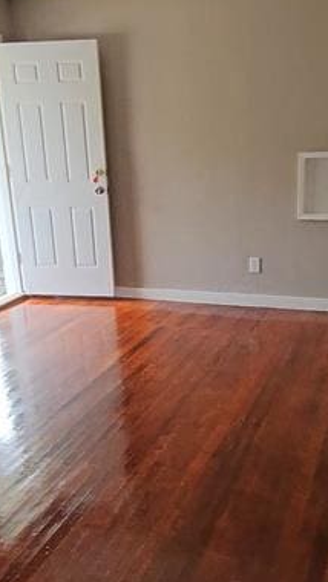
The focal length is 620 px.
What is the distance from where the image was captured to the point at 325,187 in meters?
4.87

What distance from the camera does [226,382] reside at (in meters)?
3.66

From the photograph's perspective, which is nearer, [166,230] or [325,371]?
[325,371]

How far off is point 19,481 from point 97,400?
0.84 meters

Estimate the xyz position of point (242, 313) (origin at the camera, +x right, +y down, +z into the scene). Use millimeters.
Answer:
(640, 185, 5005)

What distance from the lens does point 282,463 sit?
274 cm

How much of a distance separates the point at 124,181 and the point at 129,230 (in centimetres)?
41

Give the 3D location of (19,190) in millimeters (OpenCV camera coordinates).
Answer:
(-1241, -854, 5496)

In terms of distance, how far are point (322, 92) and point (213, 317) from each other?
73.1 inches

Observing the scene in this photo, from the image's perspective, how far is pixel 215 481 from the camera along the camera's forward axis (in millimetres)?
2630

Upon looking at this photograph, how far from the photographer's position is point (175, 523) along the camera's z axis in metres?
2.37

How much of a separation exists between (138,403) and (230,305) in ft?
6.47

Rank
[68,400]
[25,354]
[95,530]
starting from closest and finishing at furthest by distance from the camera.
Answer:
[95,530], [68,400], [25,354]

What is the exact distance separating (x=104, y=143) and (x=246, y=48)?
1340 millimetres

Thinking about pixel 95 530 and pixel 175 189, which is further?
pixel 175 189

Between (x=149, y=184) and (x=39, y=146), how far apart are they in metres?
0.98

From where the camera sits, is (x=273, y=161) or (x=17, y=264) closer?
(x=273, y=161)

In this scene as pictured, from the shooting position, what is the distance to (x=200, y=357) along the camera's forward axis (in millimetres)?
4071

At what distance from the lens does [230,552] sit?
2190mm

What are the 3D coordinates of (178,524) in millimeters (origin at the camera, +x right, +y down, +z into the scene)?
(57, 907, 2362)

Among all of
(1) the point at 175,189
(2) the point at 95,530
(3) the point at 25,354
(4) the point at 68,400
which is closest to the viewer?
(2) the point at 95,530

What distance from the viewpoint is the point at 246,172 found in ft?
16.2

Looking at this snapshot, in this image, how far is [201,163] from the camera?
505 centimetres
